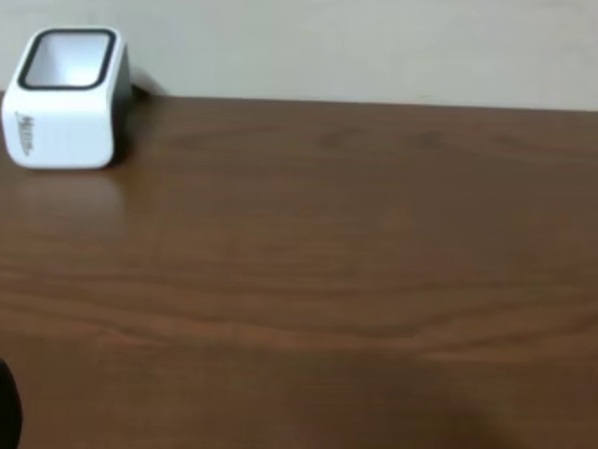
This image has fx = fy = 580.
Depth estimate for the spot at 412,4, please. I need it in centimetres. About 54.2 centimeters from the camera.
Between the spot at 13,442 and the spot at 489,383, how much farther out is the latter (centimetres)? The spot at 489,383 is farther by 21.4 centimeters.
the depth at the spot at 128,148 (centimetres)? About 52.0 centimeters.
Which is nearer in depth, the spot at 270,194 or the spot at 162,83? The spot at 270,194 sits closer.
